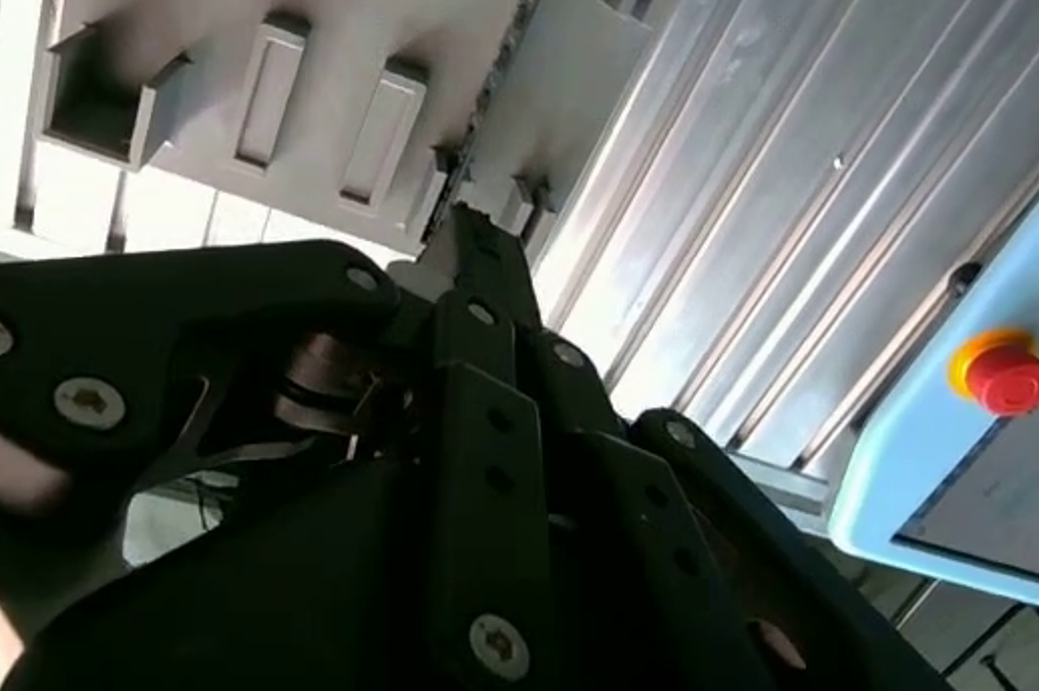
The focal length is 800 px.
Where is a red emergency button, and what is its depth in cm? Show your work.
Position in the image: (1007, 380)
Opposite edges: (981, 353), (1035, 407)
Size in the image = √((1035 - 981)² + (407 - 353)²) = 76 px
Real size ≈ 3.0 cm
Distance = focal length · real size / size in the image = 800 · 3.0 / 76 = 31.6 cm
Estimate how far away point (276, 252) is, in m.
0.112
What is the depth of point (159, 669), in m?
0.059
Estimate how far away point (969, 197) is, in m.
0.338
